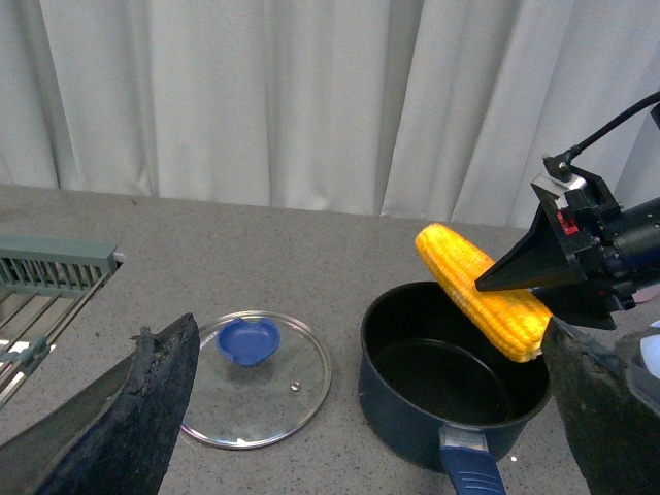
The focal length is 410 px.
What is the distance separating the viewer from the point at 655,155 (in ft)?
2.180

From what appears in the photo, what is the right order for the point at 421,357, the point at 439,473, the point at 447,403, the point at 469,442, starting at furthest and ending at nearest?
the point at 421,357 > the point at 447,403 > the point at 439,473 > the point at 469,442

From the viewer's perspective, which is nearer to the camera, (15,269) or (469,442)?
(469,442)

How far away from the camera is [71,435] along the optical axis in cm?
6.2

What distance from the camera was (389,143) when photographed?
2.197 feet

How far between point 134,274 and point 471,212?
55.1 centimetres

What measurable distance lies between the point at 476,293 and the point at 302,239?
38.8 centimetres

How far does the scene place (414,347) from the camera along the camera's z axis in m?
0.464

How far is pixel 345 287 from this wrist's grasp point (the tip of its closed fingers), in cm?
46.2

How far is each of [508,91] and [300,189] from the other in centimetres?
36.0

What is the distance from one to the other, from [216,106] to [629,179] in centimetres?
69.9

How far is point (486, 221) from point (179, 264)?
1.700 ft

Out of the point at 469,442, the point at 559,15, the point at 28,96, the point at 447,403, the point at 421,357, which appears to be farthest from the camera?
the point at 28,96

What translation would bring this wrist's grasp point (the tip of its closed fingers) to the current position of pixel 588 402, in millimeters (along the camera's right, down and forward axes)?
(42, 12, -19)

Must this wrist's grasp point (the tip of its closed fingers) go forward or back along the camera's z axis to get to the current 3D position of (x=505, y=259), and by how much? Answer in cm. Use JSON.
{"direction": "forward", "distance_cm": 18.0}

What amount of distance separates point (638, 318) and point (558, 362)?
58.7 cm

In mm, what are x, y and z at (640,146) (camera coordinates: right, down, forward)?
(505, -174, 661)

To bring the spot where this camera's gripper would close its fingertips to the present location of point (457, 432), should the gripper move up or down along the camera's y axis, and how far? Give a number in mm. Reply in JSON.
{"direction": "down", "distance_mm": 113}

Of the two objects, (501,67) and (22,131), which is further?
(22,131)

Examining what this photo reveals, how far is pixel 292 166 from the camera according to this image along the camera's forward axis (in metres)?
0.707

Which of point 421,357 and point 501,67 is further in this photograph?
point 501,67

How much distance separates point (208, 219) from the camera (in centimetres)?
69.3

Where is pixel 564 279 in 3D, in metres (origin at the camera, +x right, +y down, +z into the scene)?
(0.144, 0.016, 0.250)

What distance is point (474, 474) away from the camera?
26.8 centimetres

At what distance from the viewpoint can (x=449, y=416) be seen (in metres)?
0.395

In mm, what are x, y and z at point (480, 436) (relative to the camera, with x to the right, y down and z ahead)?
(110, 133, 299)

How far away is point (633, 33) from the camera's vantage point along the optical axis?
0.556 meters
